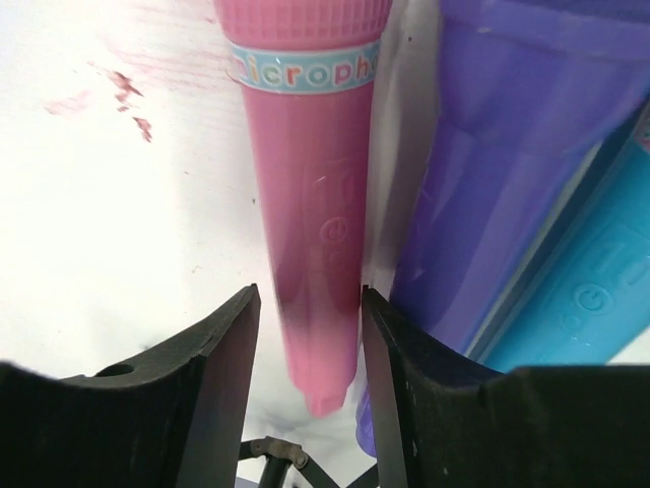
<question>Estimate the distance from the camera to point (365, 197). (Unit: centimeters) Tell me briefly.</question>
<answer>12.0 cm, roughly.</answer>
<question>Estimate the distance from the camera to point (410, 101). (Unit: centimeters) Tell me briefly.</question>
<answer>12.2 cm, roughly.</answer>
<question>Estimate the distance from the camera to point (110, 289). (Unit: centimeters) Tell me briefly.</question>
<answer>21.7 cm, roughly.</answer>
